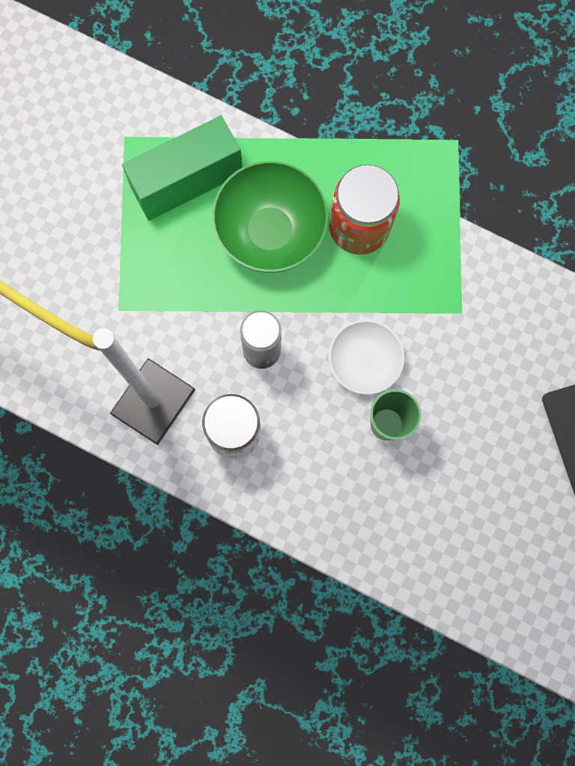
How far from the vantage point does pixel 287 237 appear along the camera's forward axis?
1.432m

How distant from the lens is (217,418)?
128.1 centimetres

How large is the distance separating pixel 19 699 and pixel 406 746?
0.788 metres

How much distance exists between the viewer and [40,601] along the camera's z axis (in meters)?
2.069

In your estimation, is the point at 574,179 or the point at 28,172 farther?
the point at 574,179

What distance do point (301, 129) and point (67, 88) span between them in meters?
0.866

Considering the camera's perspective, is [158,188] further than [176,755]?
No

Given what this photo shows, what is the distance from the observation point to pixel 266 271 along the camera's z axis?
53.87 inches

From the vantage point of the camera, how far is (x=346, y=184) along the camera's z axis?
131.1cm

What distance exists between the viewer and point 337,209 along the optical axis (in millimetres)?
1324

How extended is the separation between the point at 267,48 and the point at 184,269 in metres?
1.047

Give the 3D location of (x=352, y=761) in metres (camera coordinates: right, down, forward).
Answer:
(0.130, 0.761, 2.026)

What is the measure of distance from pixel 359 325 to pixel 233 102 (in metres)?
1.043

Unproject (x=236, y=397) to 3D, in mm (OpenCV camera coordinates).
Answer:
(-65, 19, 1285)

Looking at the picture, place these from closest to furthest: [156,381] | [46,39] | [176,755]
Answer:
[156,381]
[46,39]
[176,755]

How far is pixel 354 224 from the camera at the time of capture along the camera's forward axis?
1319 mm

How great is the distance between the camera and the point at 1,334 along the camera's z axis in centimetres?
140.7

